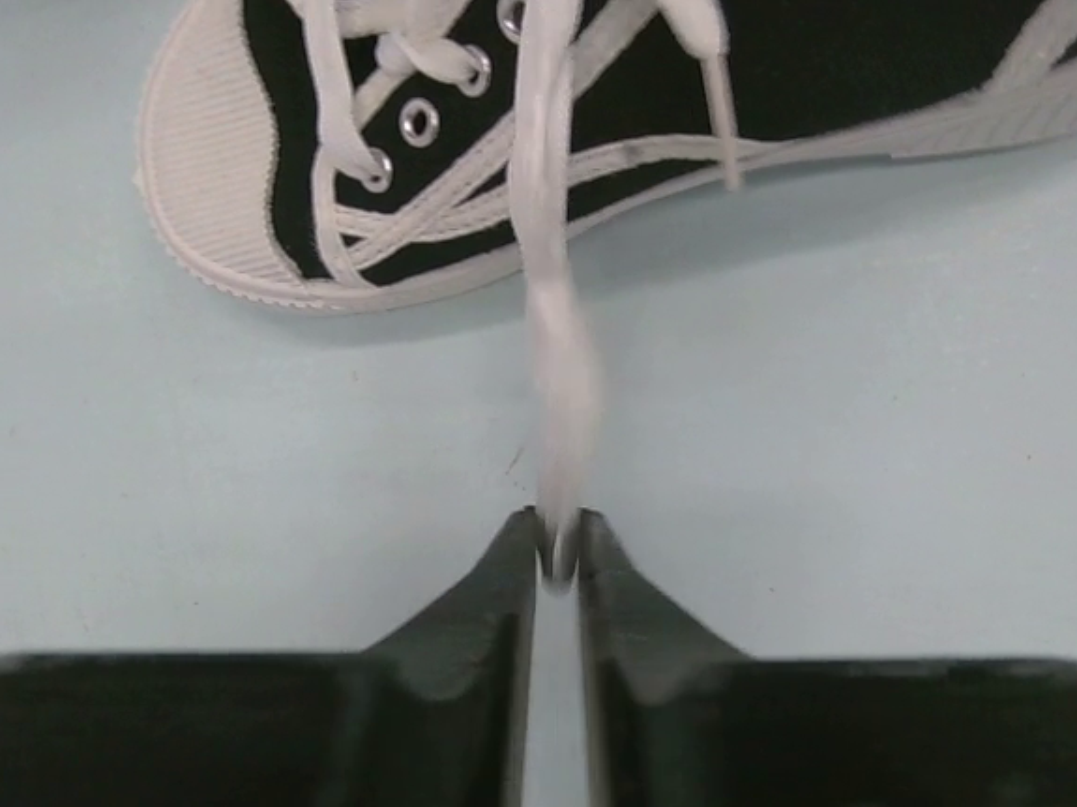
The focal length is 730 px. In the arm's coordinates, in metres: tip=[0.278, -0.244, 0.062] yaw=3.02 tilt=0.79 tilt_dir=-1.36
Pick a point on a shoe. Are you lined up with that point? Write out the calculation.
Shoe: pixel (871, 72)
Spot straight below the gripper: (619, 482)
Gap right in the picture: about 0.056 m
Gap up in the picture: about 0.079 m
Picture right, in the arm's axes = (cos(yaw), sin(yaw)) = (cos(3.02), sin(3.02)) = (-0.993, 0.121)
Picture up, in the arm's axes = (-sin(yaw), cos(yaw)) = (-0.121, -0.993)
Move = gap right * picture right + gap up * picture up = 0.056 * (-0.993, 0.121) + 0.079 * (-0.121, -0.993) = (-0.065, -0.072) m
Goal = tip + move = (0.278, -0.244) + (-0.065, -0.072) = (0.213, -0.316) m
Distance to move = sqrt((-0.065)^2 + (-0.072)^2) = 0.097 m
Lined up (within 0.02 m)? 0.097 >= 0.02, so no
